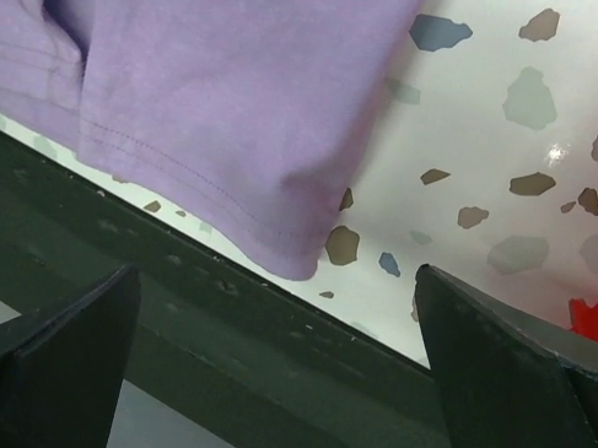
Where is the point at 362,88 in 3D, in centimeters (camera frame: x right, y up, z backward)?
(2.2, 4.8, -17.1)

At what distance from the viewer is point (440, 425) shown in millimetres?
224

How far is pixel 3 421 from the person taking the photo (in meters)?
0.075

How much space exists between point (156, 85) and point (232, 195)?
5.5 centimetres

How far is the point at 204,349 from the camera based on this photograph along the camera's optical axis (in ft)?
0.814

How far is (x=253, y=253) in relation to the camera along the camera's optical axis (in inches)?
7.88

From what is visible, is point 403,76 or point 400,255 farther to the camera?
point 400,255

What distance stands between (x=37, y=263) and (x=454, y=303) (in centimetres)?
23.2

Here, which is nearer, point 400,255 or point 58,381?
point 58,381

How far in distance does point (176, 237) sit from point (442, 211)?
0.121m

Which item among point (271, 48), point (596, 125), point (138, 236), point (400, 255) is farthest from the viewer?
point (138, 236)

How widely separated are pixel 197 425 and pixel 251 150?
0.171 m

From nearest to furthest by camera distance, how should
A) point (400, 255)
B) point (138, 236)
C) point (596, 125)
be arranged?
point (596, 125) → point (400, 255) → point (138, 236)

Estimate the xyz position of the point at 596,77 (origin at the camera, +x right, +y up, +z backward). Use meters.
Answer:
(0.090, 0.044, -0.148)

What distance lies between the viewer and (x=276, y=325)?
0.228 meters

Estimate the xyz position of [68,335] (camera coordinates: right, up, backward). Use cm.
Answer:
(-4.8, -2.3, -9.7)

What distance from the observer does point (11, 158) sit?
0.238m

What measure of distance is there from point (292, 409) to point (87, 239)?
0.446 ft

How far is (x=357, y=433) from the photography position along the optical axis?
240mm

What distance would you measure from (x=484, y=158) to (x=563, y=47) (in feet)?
0.134

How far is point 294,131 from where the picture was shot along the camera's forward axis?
0.610 ft

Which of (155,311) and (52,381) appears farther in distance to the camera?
(155,311)

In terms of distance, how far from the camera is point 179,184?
209 millimetres
